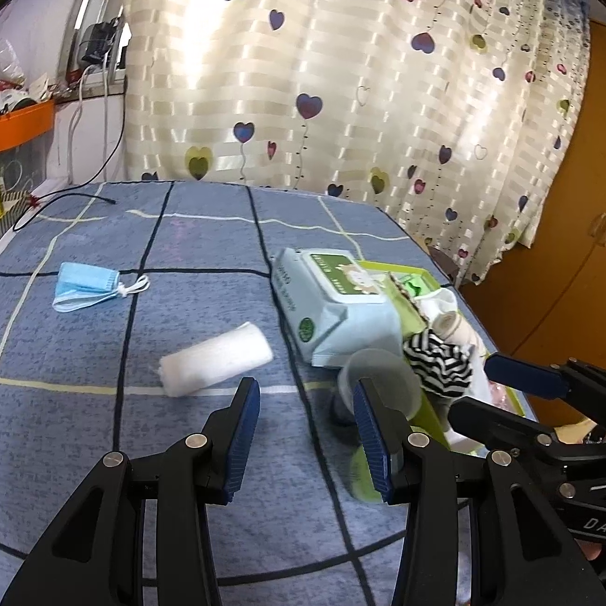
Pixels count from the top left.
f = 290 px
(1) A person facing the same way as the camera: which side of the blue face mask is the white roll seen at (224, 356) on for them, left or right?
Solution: right
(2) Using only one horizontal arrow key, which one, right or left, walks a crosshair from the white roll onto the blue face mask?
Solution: left
